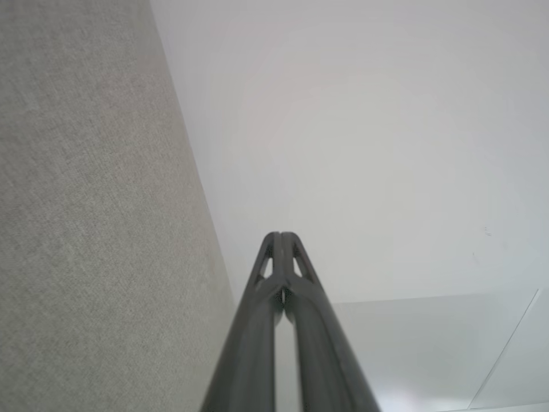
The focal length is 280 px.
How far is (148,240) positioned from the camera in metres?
0.258

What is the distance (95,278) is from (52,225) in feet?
0.159

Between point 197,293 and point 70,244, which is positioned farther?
point 197,293

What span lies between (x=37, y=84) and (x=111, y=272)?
5.11 inches

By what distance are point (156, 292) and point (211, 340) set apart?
17.0cm

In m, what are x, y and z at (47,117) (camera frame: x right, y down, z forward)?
(-0.135, -0.052, 0.165)

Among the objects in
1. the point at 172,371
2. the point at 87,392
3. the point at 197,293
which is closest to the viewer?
the point at 87,392

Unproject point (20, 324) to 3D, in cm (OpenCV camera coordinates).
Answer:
(-13.0, 6.1, 14.3)

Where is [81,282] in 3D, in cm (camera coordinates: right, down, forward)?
(-12.4, 4.9, 18.2)

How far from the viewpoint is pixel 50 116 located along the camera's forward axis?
16.6 cm

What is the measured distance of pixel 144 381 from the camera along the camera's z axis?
239mm

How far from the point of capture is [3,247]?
137 mm

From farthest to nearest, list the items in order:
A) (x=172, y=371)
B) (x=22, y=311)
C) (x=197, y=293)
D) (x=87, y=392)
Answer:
(x=197, y=293) > (x=172, y=371) > (x=87, y=392) > (x=22, y=311)

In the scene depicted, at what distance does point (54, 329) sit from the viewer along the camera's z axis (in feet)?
0.531

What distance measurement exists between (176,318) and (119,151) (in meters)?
0.177

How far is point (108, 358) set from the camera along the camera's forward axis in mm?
201

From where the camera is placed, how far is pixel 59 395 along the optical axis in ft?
0.537

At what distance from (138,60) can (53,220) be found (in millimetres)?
184

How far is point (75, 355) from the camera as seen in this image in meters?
0.175

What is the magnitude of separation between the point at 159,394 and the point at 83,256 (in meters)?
0.157

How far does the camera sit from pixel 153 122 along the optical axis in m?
0.289

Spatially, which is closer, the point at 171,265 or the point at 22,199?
the point at 22,199

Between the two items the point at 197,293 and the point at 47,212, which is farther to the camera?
the point at 197,293
